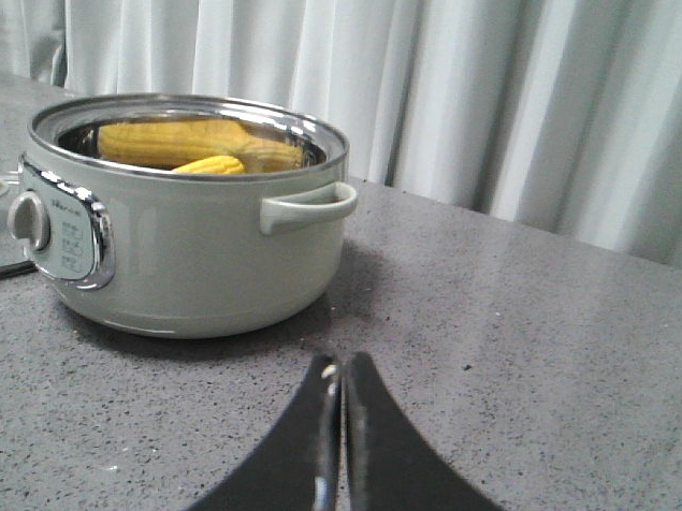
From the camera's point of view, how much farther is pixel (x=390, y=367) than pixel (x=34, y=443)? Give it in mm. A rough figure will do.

around 98 mm

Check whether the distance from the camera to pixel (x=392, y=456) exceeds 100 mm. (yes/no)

no

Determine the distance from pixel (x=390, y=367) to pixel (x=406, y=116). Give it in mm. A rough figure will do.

around 442 mm

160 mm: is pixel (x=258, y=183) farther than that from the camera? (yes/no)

yes

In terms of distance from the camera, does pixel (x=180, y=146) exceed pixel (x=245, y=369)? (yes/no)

yes

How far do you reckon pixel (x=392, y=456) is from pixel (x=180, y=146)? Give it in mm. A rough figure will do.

around 465 mm

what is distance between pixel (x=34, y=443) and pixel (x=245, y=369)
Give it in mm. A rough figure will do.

around 128 mm

